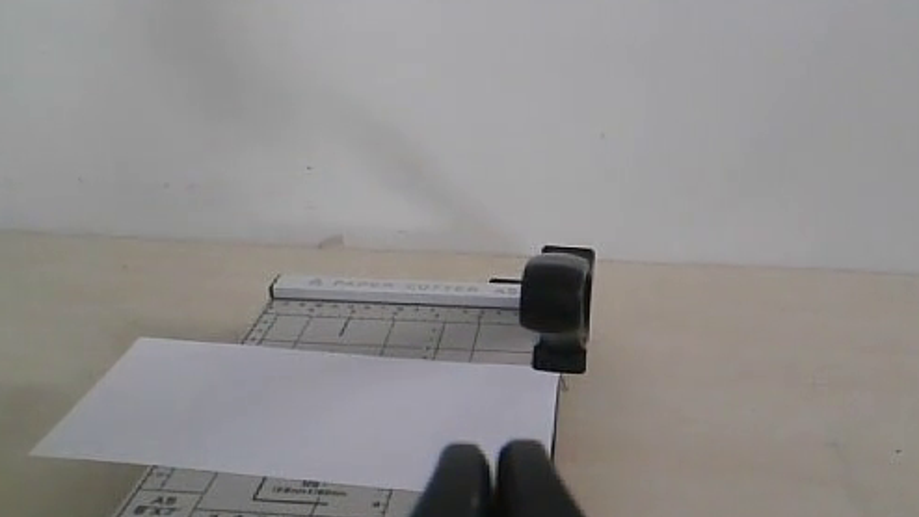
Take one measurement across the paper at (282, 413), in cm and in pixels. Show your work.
Real size ≈ 24.1 cm
Edges: (82, 399), (552, 434)
Size in the image = sqrt((552 - 82)^2 + (434 - 399)^2) = 471 px
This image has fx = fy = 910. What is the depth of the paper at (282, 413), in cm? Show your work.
Distance from the camera = focal length * real size / size in the image = 910 * 24.1 / 471 = 46.6 cm
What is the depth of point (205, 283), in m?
0.674
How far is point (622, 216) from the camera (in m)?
0.681
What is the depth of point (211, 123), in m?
0.689
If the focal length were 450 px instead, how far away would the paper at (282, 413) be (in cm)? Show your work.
Distance from the camera = focal length * real size / size in the image = 450 * 24.1 / 471 = 23.0 cm
